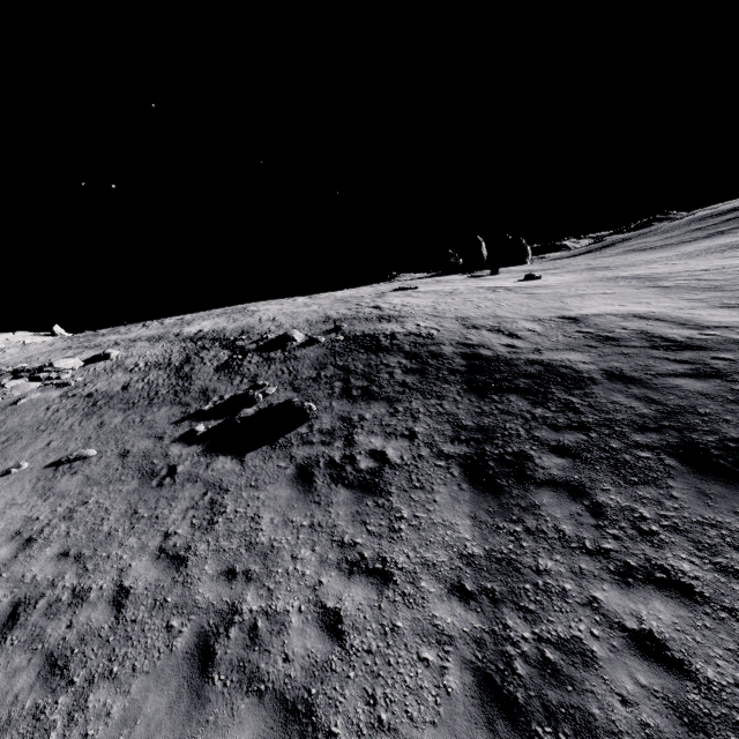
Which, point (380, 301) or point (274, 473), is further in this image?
point (380, 301)

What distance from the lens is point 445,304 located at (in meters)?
23.2

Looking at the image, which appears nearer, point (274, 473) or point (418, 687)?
point (418, 687)

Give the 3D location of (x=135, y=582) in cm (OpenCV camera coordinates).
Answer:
(-442, 403, 699)

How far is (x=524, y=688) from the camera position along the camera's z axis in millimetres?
4344

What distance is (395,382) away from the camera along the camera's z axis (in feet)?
43.6

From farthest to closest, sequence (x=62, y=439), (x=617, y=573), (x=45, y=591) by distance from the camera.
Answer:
(x=62, y=439) > (x=45, y=591) > (x=617, y=573)

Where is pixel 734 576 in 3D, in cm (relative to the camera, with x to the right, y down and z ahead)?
(490, 278, 495)

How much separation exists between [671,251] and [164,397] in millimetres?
60416

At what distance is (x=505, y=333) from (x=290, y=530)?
12.4 meters

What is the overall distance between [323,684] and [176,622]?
2.86 meters

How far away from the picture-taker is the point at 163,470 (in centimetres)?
1042

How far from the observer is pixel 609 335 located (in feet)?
45.1

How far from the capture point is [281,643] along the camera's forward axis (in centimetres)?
540

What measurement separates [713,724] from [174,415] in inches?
576

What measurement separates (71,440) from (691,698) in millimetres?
16291

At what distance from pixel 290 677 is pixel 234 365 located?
14464 millimetres

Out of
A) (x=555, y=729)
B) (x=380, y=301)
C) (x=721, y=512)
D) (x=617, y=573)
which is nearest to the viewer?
(x=555, y=729)

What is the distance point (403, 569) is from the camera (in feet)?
20.3

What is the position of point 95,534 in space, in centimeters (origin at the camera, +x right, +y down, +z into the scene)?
(-624, 375, 841)

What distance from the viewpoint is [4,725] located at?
505 cm

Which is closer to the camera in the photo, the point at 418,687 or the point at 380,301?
the point at 418,687

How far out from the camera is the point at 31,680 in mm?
5559
